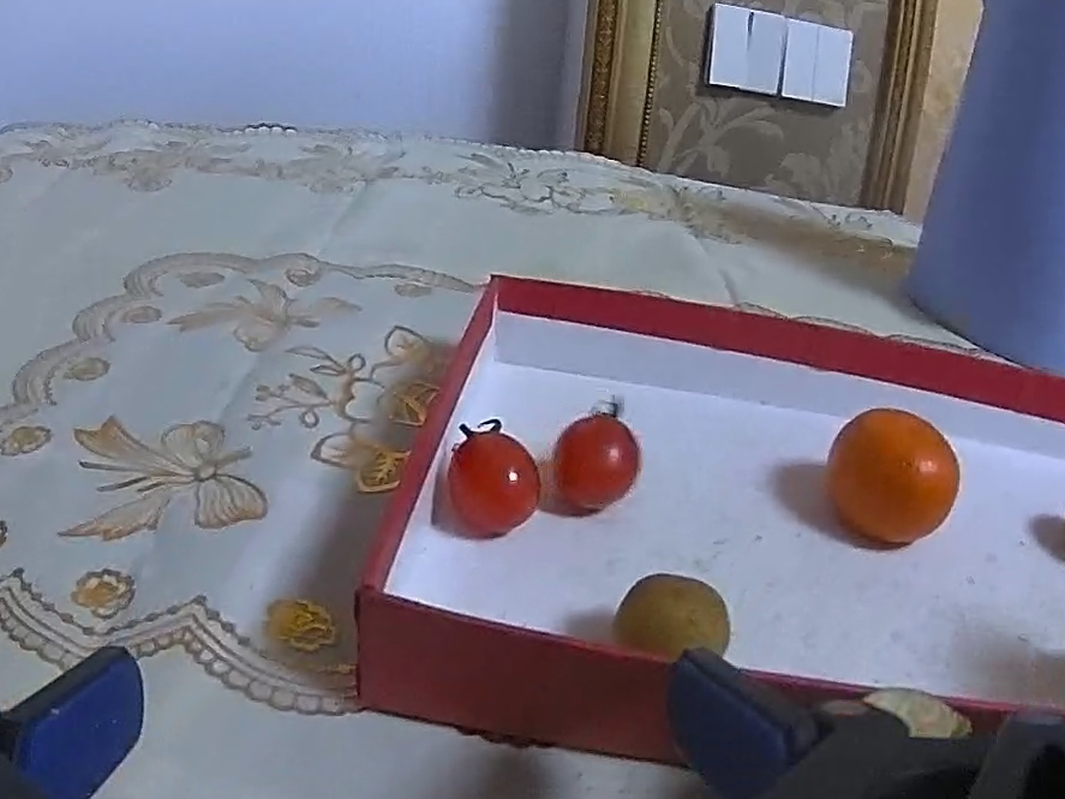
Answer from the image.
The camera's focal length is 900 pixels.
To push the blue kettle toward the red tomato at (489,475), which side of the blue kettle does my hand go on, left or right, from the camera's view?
Right.

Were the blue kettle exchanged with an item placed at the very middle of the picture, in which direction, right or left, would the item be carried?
Right.

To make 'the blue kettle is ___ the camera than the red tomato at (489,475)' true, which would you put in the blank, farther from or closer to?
Farther from.

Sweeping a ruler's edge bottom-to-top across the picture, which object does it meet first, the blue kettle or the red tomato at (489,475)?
The red tomato.

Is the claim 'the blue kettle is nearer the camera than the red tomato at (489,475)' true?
No.

